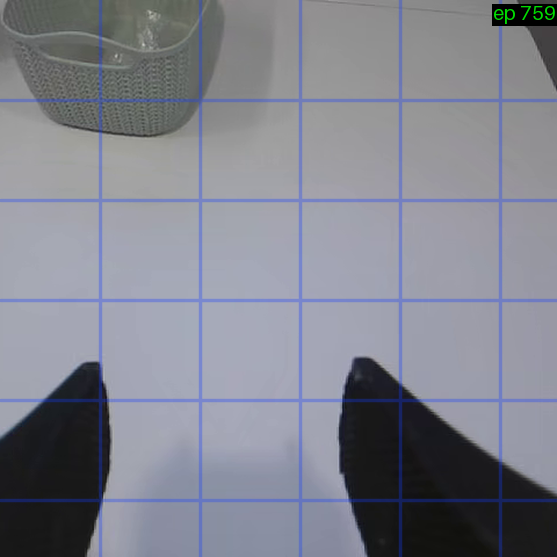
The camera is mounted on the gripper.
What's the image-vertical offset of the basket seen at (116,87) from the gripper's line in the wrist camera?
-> up: 1.0 cm
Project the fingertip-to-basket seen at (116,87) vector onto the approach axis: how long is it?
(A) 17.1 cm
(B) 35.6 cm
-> (B) 35.6 cm
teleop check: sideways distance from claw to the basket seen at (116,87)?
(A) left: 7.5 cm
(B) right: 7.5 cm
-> (A) left: 7.5 cm
